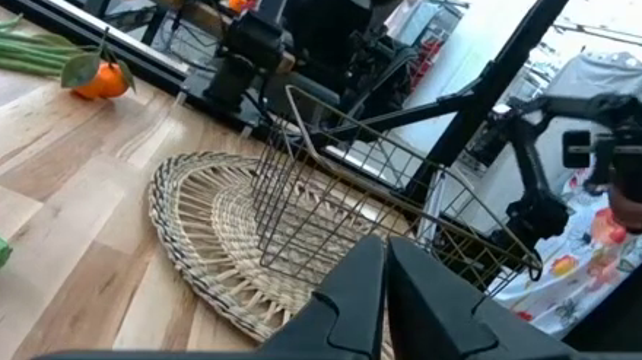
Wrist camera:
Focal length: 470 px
> What's the straight distance from point [329, 77] over to point [464, 137]?
Options: 51.5 cm | 25.2 cm | 36.0 cm
25.2 cm
> farther from camera: point [453, 5] or point [21, 162]?
Options: point [453, 5] | point [21, 162]
point [453, 5]
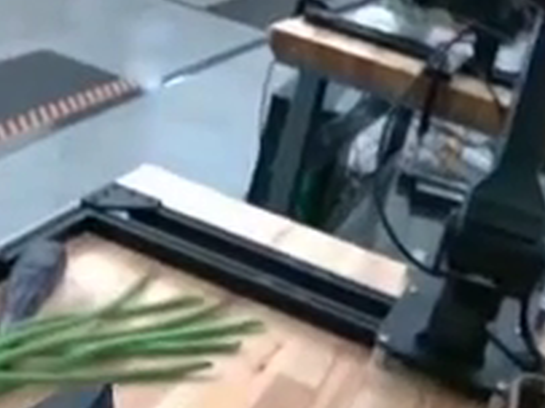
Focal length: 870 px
> What's the straight distance from point [476, 352] over to point [237, 291]?
Options: 14.8 cm | 6.4 cm | 9.7 cm | 22.6 cm
22.6 cm
> farther from camera: point [398, 191] or point [232, 326]?
Options: point [398, 191] | point [232, 326]
point [398, 191]
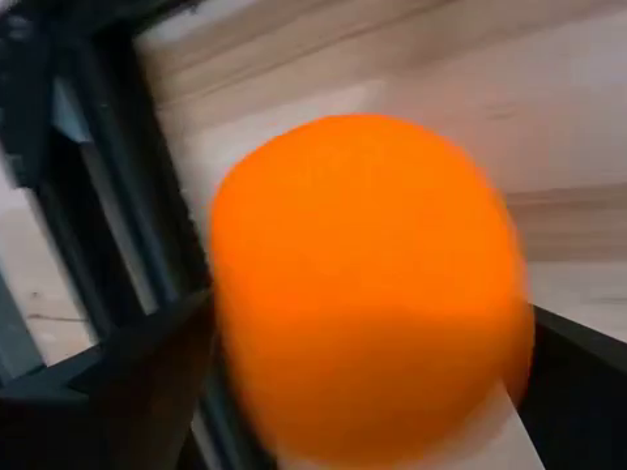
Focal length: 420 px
> What's the straight distance from point [81, 42] over to point [306, 201]?
Options: 11.0 cm | 6.1 cm
11.0 cm
> farther from camera: point [208, 163] or point [464, 417]?
Options: point [464, 417] | point [208, 163]
point [208, 163]
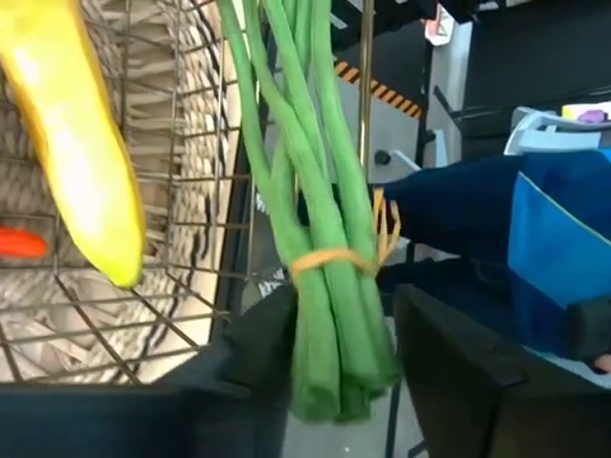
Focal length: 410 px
> What's the straight distance from point [491, 27] over to point [434, 333]?
Options: 260.7 cm | 119.0 cm
260.7 cm
> farther from camera: point [22, 239] or point [434, 333]?
Options: point [434, 333] | point [22, 239]
point [22, 239]
